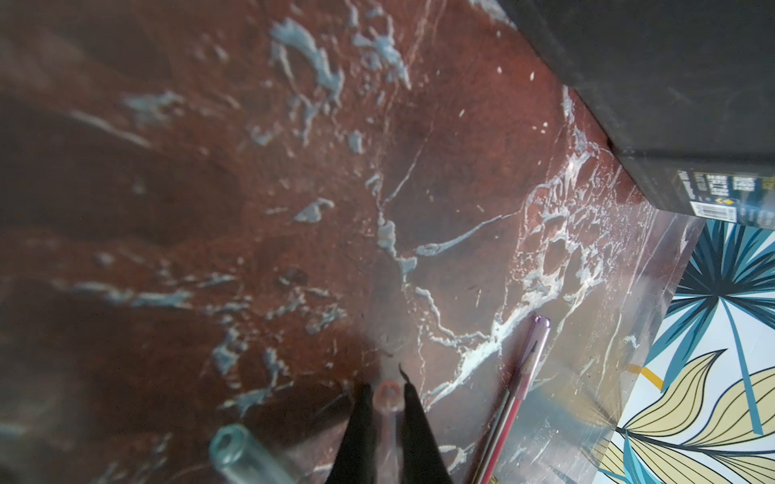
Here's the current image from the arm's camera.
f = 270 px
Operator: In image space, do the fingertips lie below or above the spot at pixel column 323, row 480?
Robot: In the camera image, the fingertips are above the spot at pixel column 323, row 480.
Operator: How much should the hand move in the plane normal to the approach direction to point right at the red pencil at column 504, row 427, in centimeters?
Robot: The gripper should go 7.1 centimeters right and 8.0 centimeters down.
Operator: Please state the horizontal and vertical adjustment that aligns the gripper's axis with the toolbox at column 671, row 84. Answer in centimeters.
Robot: In the gripper's frame, pointing the fingers straight at the toolbox at column 671, row 84 calls for a shift of 9.0 centimeters right and 9.1 centimeters up.
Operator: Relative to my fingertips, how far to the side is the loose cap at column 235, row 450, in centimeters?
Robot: 4.1 centimeters left or so.
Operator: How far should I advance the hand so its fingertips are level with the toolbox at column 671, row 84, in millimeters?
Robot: Approx. 35 millimeters.
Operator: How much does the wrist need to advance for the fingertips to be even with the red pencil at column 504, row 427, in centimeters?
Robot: Still 3.6 centimeters.
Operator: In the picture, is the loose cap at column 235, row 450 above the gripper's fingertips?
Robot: No.
